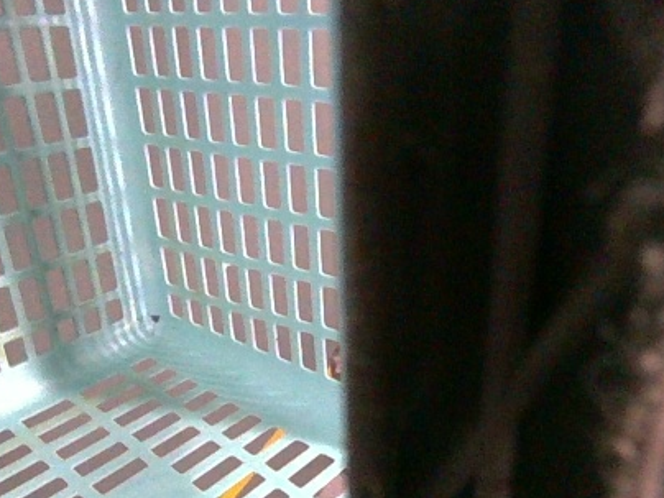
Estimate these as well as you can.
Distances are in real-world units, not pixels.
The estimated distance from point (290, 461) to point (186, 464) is 1.8 inches.
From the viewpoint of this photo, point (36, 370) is 12.7 inches away.
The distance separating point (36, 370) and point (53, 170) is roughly 3.8 inches.
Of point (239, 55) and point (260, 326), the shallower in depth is point (239, 55).
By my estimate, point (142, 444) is 11.6 inches from the camera.
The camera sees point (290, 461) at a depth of 11.1 inches.
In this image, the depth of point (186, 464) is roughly 11.1 inches.
